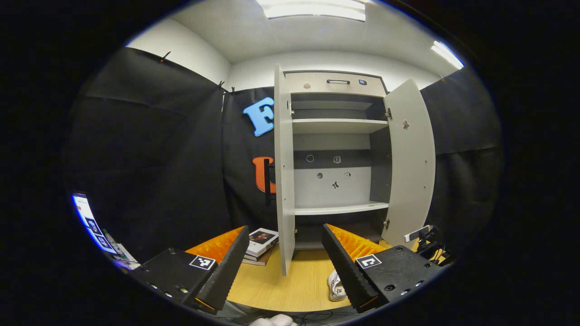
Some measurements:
How far does the camera sit from point (227, 76)? No need to be exact. -> About 1295 millimetres
How far does the camera sit from point (167, 160)? No need to be exact. -> About 552 millimetres
How far does the camera sit from point (332, 182)? No need to be exact. -> About 761 millimetres
How far does the camera sit from point (352, 91)? No need to be exact. -> About 552 millimetres
How far does the camera sit from point (239, 197)? No need to be exact. -> About 958 millimetres
